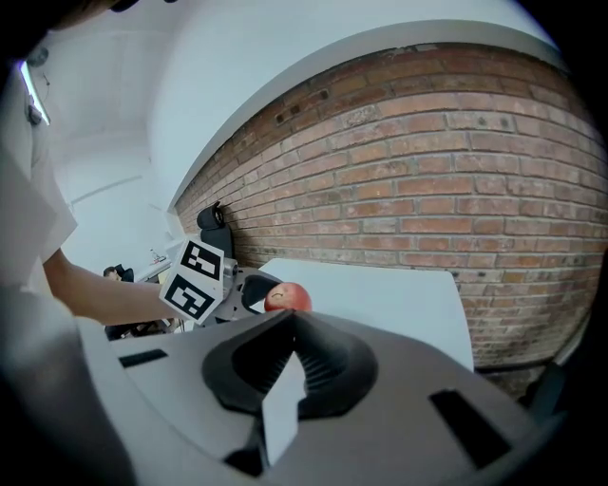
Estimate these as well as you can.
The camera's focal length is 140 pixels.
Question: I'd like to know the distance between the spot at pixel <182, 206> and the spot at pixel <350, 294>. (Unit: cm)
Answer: roughly 197.2 cm

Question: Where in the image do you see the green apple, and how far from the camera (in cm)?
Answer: green apple not found

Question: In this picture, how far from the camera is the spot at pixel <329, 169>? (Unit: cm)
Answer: roughly 44.6 cm

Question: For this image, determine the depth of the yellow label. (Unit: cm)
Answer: not in frame

